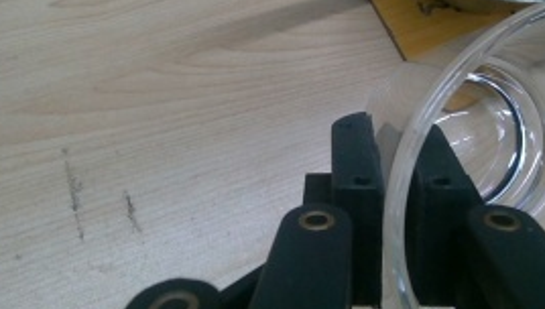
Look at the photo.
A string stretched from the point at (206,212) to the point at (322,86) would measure 8.1 centimeters.
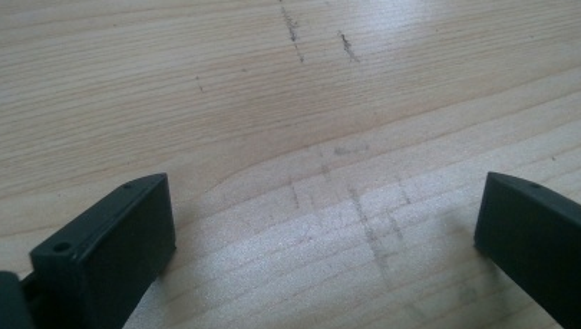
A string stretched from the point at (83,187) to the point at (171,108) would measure 4.1 centimeters.
